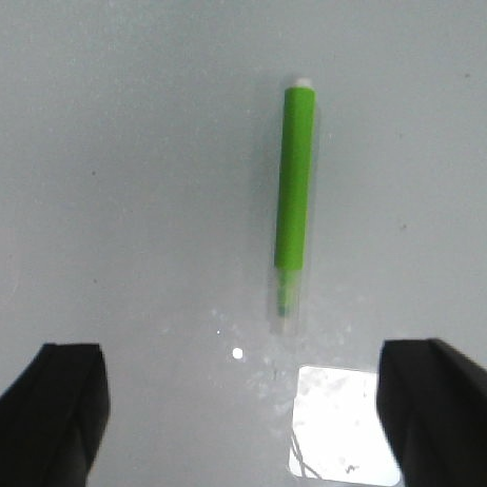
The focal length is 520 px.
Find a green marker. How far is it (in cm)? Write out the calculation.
Pixel: (300, 95)
Edges: (286, 317), (301, 79)
Size in pixels = √((301 - 286)² + (317 - 79)²) = 238 px
Real size ≈ 13.0 cm
Depth = focal length × real size / size in pixels = 520 × 13.0 / 238 = 28.4 cm
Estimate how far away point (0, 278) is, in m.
0.295
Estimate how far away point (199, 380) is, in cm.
28.8
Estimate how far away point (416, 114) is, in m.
0.277
